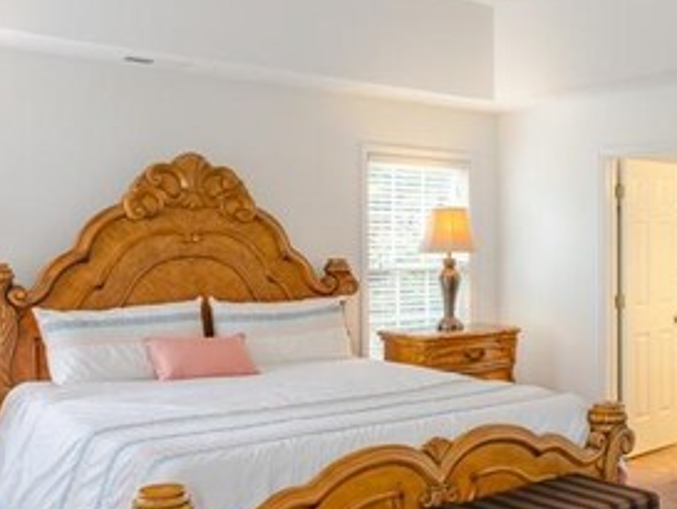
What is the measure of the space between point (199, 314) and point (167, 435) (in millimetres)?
1607

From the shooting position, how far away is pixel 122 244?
14.9 ft

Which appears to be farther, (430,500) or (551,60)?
(551,60)

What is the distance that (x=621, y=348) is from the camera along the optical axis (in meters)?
5.37

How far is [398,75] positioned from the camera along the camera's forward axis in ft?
16.7

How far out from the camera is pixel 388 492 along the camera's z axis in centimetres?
287

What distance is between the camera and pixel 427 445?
2976 millimetres

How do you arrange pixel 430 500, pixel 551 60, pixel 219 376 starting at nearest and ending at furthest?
pixel 430 500, pixel 219 376, pixel 551 60

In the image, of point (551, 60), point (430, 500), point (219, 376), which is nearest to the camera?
point (430, 500)

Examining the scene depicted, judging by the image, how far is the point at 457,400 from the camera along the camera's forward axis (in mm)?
3395

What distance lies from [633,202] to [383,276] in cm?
164

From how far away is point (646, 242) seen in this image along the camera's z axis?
18.0 ft

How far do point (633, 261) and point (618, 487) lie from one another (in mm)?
2559

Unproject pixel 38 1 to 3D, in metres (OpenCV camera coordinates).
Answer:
(-1.25, -1.08, 4.09)

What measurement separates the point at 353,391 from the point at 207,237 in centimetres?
148

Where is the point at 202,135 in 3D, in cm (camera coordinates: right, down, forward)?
(-69, -63, 490)

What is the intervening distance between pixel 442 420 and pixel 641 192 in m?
2.98

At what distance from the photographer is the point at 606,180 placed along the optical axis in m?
5.29

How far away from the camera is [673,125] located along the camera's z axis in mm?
4857

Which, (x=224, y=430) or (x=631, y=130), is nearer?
(x=224, y=430)

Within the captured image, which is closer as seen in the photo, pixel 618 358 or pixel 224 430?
pixel 224 430

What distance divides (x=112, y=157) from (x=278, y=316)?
1120 mm

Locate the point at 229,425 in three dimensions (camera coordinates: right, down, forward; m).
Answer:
(-0.35, 0.56, 3.05)
